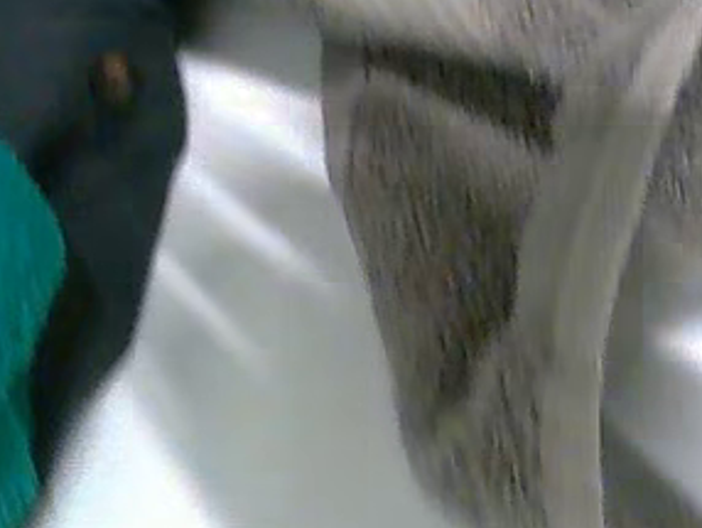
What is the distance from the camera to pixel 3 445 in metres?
0.214

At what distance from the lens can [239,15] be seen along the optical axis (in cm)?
28.8

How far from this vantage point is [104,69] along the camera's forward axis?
26.3 centimetres

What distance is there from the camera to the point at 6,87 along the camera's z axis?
9.87 inches

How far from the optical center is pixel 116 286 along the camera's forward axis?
0.246 meters

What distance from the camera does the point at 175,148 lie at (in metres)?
0.268

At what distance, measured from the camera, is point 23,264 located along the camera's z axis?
213mm

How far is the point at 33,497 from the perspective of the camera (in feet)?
0.734

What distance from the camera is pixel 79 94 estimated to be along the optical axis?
25.7 cm
